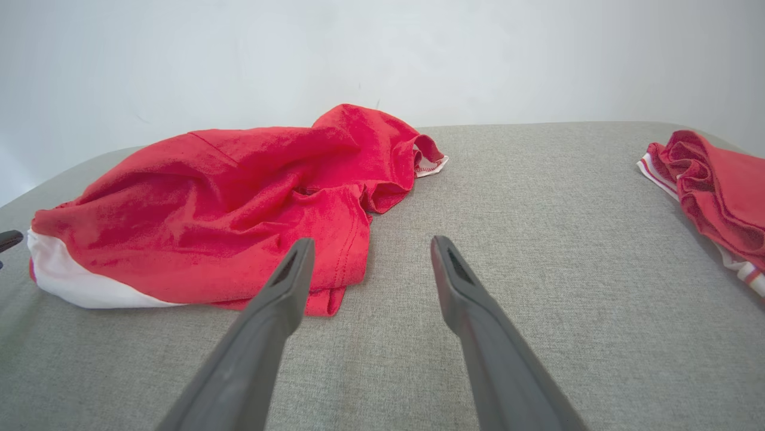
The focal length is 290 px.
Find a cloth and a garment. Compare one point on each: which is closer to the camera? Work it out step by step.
Cloth: pixel (707, 175), depth ~ 20.8 cm
Garment: pixel (176, 232), depth ~ 22.9 cm
Compare the depths: 20.8 < 22.9
Answer: cloth
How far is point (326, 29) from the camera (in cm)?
51.3
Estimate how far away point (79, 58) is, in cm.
59.2
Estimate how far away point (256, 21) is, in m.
0.52
